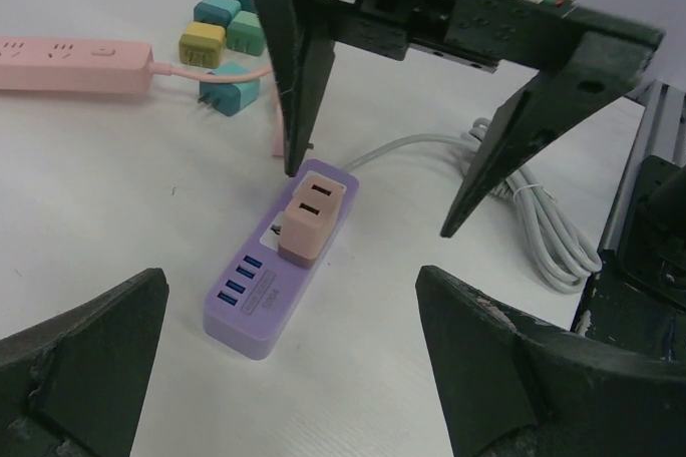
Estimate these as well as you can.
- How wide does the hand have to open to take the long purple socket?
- ~5.0 cm
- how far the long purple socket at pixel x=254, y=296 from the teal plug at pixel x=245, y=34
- ~31.8 cm
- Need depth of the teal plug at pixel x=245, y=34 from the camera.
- ~46.6 cm
